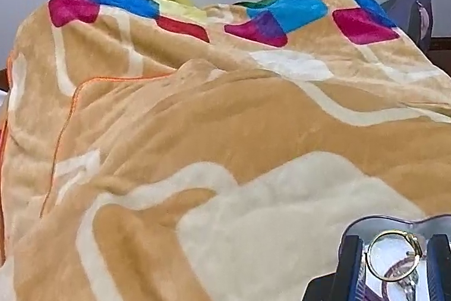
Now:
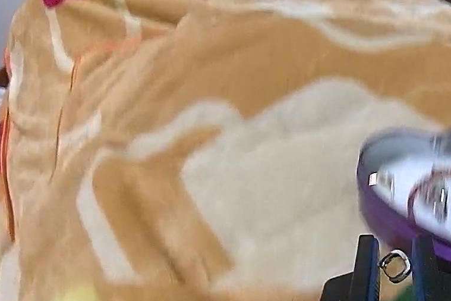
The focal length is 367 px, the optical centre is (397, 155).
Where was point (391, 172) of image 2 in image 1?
[369, 252]
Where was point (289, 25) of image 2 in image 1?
[285, 90]
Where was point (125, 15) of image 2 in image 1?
[129, 48]
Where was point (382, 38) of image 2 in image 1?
[373, 112]
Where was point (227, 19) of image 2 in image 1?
[227, 77]
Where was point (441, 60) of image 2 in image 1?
[426, 139]
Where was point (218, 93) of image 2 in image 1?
[215, 155]
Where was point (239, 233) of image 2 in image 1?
[229, 294]
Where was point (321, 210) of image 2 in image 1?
[304, 281]
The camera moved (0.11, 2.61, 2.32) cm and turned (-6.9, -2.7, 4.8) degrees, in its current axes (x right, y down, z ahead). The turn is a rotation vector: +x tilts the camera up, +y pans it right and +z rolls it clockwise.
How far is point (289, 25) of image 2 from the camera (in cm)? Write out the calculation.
Same point in image 1: (285, 90)
Lens distortion: too large to triangulate
Estimated depth: about 31.4 cm
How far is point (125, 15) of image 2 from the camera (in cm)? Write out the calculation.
Same point in image 1: (129, 48)
Lens distortion: too large to triangulate
Estimated depth: about 37.8 cm
